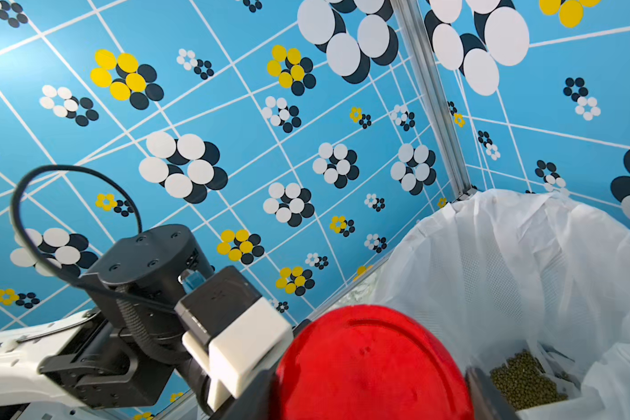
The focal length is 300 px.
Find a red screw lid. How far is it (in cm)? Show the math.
Location: (373, 399)
Edges: (274, 397), (470, 397)
Apparent size = 470 − 274 = 196 px
Physical size ≈ 5.0 cm
Distance = focal length × physical size / apparent size = 300 × 5.0 / 196 = 7.7 cm
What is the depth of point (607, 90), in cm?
42.2
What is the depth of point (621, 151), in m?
0.450
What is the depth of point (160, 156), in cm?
55.6
